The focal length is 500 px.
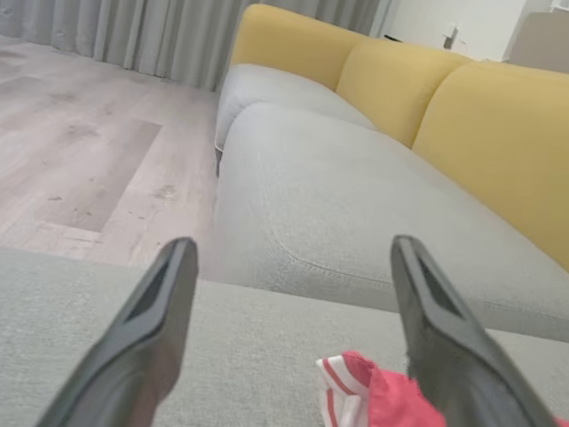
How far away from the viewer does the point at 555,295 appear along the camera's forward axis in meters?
0.693

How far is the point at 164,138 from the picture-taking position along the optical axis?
2.139m

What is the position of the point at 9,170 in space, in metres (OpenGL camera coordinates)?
(-0.774, 0.120, -1.391)

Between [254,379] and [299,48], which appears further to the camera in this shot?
[299,48]

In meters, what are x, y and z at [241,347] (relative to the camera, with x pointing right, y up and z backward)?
(-0.029, -0.089, -0.331)

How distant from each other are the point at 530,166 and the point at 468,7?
1.434 m

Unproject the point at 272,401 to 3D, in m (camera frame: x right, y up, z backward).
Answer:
(-0.007, -0.109, -0.286)

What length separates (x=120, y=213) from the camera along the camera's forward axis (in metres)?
1.338

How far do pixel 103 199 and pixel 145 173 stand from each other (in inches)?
11.70

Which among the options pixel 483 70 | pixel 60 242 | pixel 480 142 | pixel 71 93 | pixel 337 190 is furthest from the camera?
pixel 71 93

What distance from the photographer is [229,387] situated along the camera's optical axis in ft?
0.941

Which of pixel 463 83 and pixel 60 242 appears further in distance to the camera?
pixel 463 83

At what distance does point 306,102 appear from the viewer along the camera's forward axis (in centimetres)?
180.3

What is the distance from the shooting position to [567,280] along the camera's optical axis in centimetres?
76.1

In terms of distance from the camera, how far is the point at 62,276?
1.205 ft

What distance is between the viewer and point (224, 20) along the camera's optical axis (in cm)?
350.3

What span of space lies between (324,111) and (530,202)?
85.9 centimetres

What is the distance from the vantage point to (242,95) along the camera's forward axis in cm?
179.3

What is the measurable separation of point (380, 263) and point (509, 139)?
0.720 metres

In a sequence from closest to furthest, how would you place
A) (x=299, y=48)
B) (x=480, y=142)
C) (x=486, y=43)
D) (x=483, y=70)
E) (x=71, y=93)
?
1. (x=480, y=142)
2. (x=483, y=70)
3. (x=486, y=43)
4. (x=71, y=93)
5. (x=299, y=48)

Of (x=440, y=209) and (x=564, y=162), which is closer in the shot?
(x=440, y=209)

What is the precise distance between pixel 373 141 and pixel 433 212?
1.735ft

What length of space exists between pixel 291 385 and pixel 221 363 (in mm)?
45
